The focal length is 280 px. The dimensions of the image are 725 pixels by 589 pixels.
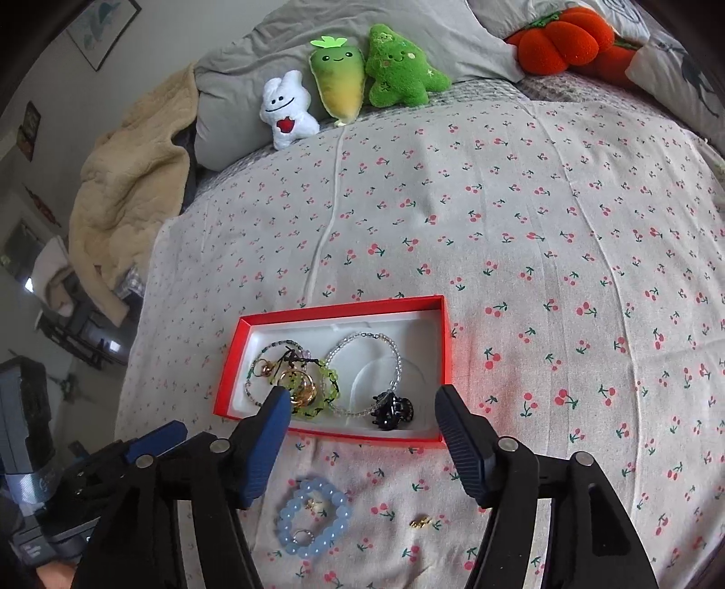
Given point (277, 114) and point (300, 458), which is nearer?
point (300, 458)

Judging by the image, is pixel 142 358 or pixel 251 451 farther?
pixel 142 358

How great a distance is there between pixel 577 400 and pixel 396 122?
0.407 metres

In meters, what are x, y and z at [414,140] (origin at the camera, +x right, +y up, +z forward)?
(0.066, 0.231, 0.304)

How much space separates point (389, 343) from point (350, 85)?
0.523m

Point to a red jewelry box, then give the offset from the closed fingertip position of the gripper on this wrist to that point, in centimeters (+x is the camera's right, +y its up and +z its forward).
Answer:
(447,344), offset (4.8, 2.2, 3.1)

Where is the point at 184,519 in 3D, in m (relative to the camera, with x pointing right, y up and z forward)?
(-0.205, -0.229, 0.207)

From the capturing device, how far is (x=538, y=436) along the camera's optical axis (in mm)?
147

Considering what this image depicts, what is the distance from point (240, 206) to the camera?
418 mm

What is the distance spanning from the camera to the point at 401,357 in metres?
0.187

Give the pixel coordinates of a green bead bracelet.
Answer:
[328,376]

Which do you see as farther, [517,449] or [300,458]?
[300,458]

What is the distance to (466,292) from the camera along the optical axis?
0.222 metres

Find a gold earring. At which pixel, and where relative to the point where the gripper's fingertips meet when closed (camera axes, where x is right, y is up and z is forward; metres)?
[418,524], offset (0.037, -0.105, 0.023)

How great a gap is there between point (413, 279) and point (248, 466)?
0.208 meters

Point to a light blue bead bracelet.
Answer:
[290,520]

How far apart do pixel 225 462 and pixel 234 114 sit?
77.0cm

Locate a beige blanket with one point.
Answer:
(132, 181)

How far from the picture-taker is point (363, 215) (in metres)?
0.312

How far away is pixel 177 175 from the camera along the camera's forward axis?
615mm

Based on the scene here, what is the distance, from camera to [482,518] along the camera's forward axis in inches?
5.36

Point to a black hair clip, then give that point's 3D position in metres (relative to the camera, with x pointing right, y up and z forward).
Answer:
[391, 410], at (0.016, -0.053, 0.157)

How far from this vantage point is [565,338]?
172mm
